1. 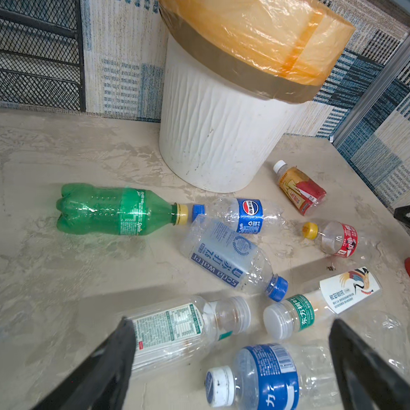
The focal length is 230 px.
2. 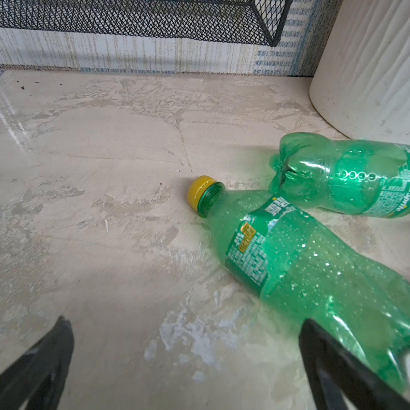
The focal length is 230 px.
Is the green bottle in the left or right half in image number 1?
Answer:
Left
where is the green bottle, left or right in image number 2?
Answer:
Right
